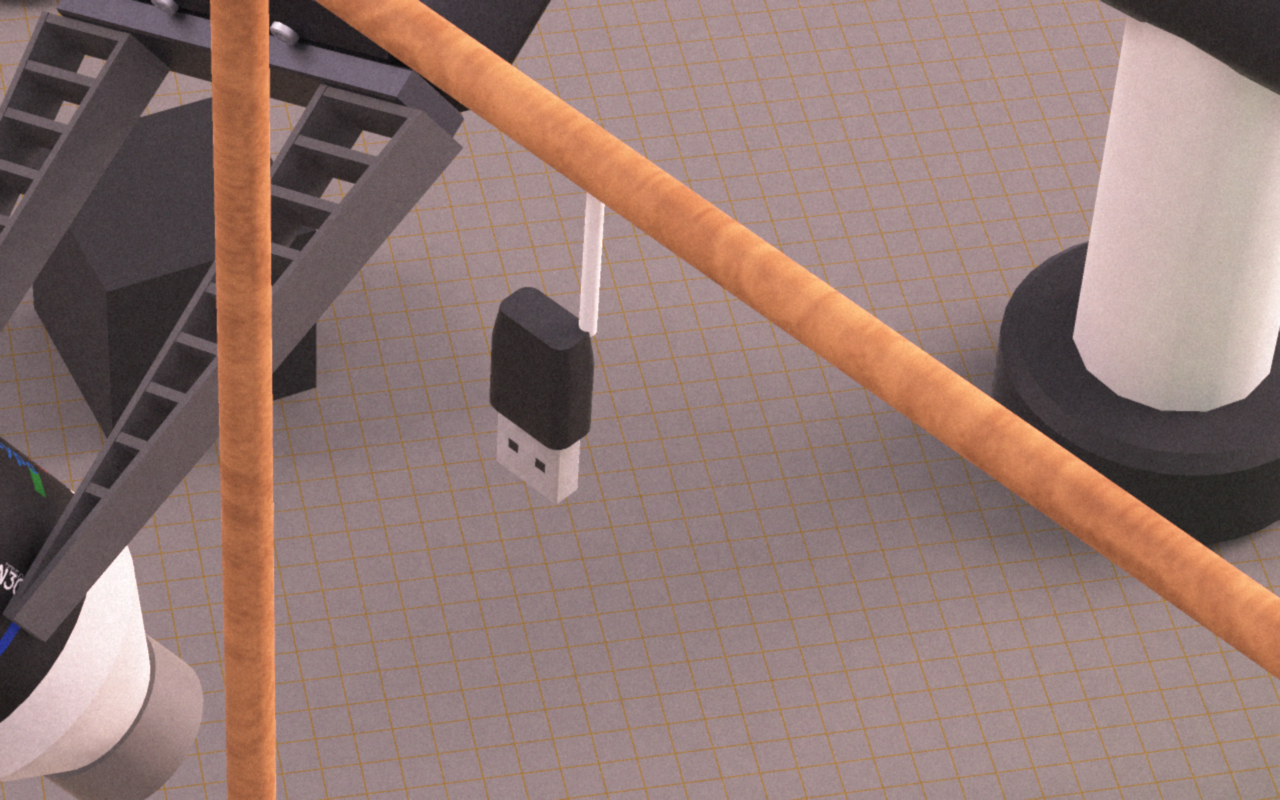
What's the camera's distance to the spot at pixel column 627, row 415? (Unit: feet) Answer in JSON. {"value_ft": 4.0}
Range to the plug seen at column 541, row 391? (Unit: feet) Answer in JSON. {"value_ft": 2.0}
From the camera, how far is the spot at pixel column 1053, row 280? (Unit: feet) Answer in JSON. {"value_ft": 4.0}
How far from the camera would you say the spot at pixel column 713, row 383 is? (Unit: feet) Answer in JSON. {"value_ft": 4.0}
